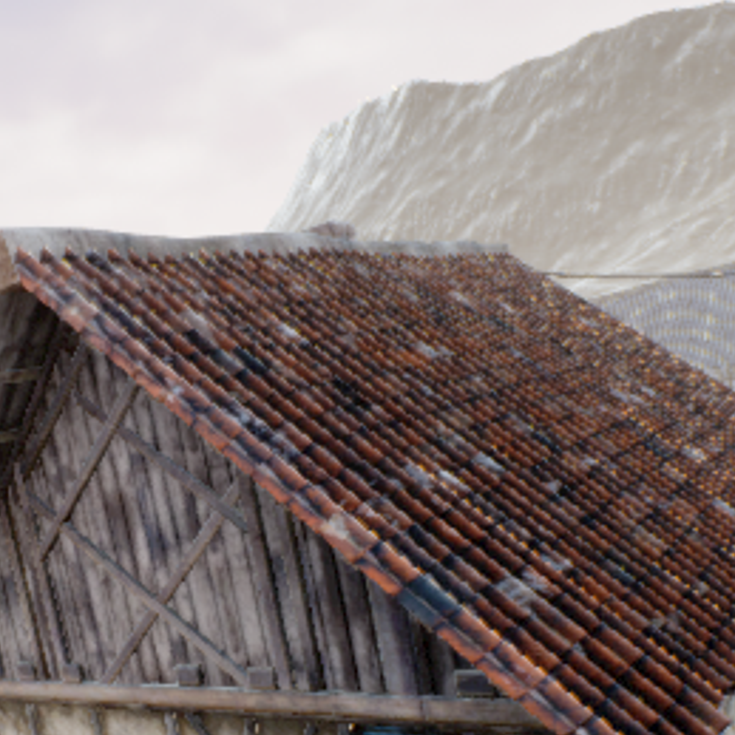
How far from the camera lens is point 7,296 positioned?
5.20 m

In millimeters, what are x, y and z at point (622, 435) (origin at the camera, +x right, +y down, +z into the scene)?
(1836, 572, 7390)

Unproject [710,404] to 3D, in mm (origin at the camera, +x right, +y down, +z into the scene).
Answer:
(3211, 457, 9809)

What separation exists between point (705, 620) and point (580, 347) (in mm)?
4483

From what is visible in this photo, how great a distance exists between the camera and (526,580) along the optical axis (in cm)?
457

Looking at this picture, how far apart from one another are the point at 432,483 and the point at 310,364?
1.19 m

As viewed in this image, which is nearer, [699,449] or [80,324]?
[80,324]

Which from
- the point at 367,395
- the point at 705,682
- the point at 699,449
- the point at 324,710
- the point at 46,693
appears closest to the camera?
the point at 705,682

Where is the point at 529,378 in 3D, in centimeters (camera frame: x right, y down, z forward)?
(119, 14, 764)

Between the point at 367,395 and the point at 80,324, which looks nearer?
the point at 80,324

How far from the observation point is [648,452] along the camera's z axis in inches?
288

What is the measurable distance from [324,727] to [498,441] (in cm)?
210

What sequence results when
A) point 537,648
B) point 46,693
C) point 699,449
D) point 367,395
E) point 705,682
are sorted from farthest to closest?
point 699,449 > point 46,693 > point 367,395 > point 705,682 > point 537,648

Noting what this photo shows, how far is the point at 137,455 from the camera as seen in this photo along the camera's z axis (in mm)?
5551

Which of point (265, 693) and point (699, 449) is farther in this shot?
point (699, 449)

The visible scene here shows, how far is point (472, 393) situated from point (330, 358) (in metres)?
1.24

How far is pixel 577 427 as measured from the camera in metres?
7.12

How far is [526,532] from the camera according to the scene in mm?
5012

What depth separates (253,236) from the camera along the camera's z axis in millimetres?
7176

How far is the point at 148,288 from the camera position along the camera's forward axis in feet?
18.1

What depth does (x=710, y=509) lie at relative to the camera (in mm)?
6927

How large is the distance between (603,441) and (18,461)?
13.8ft

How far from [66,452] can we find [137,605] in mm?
1142
